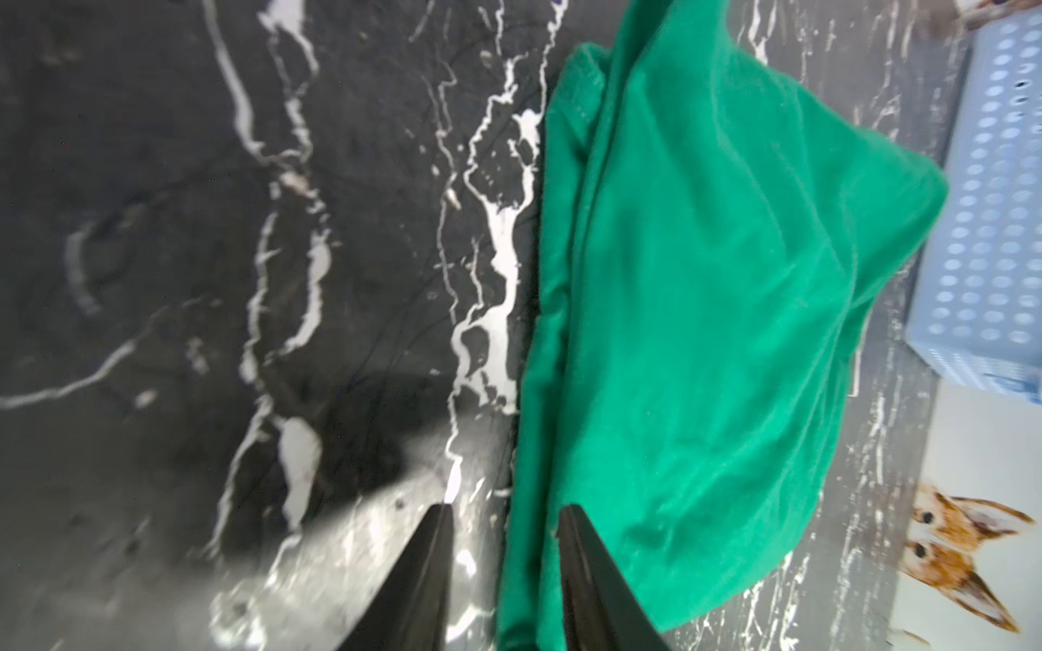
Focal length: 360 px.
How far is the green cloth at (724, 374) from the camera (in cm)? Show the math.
Real size ≈ 20.5 cm
Edges: (702, 613), (755, 60)
Apparent size = √((755 - 702)² + (613 - 60)²) = 556 px
Depth = focal length · real size / apparent size = 360 · 20.5 / 556 = 13.3 cm
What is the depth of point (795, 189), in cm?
13.3
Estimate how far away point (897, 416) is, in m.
0.38
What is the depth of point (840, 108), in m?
0.21
